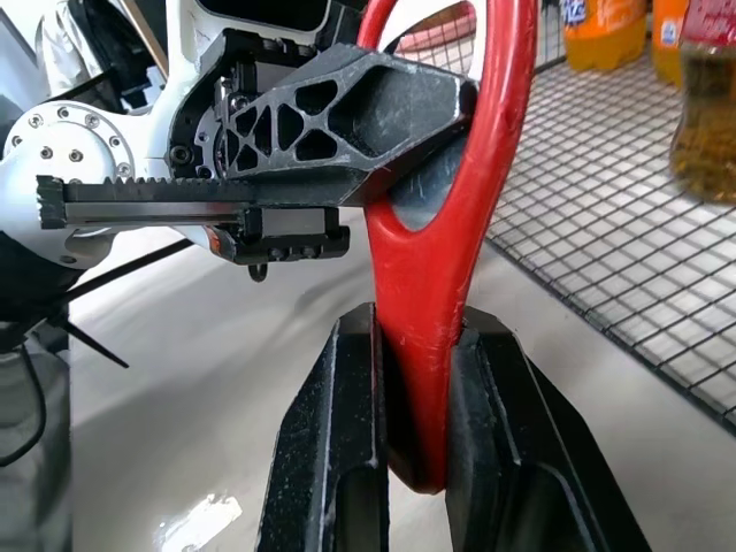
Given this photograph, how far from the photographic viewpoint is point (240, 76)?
12.3 centimetres

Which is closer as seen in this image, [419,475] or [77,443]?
[419,475]

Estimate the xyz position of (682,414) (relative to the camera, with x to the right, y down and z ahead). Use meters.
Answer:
(0.109, 0.047, 0.154)

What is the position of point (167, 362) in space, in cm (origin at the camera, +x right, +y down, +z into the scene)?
(-12.1, 5.3, 27.8)

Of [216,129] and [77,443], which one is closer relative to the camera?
[216,129]

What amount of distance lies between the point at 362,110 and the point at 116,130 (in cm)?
15.9

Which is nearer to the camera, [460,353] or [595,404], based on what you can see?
[460,353]

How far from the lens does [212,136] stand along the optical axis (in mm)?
141

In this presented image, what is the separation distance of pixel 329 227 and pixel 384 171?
0.066 meters

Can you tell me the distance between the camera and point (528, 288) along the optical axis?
0.727ft

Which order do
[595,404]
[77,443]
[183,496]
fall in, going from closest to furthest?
[595,404] < [183,496] < [77,443]

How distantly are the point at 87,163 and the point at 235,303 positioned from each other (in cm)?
13.1

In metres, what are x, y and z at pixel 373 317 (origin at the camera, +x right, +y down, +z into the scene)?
(0.002, 0.007, 0.082)

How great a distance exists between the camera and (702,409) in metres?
0.153

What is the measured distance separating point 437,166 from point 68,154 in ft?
0.608

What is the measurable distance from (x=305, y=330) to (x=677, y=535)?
18.1cm

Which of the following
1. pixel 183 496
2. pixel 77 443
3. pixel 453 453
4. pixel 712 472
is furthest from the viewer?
pixel 77 443

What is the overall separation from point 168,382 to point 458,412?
24.0cm

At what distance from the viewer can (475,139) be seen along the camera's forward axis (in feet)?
0.197

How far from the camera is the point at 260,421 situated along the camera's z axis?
0.217 m

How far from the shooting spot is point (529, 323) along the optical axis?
206 mm

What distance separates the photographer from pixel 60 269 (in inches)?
8.48

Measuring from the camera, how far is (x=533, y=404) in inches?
2.44
